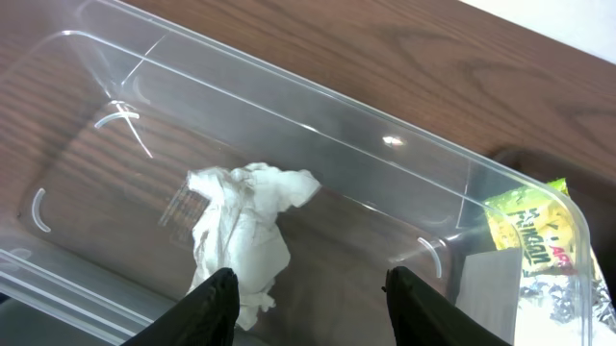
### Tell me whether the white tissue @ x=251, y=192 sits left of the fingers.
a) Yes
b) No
a) Yes

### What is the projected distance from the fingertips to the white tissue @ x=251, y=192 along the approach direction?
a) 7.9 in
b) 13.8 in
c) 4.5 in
c) 4.5 in

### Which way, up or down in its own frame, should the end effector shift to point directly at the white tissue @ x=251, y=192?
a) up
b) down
b) down

